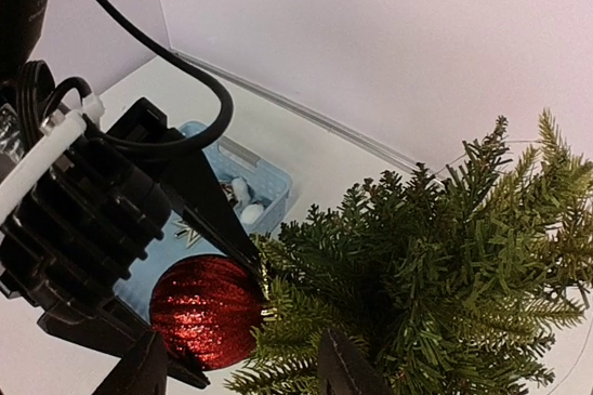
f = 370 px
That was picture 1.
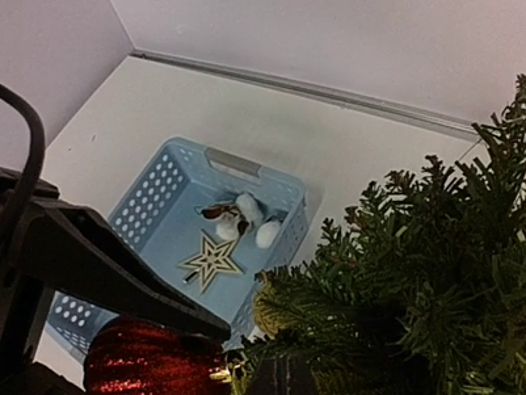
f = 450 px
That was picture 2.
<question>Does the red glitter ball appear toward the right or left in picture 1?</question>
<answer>Left</answer>
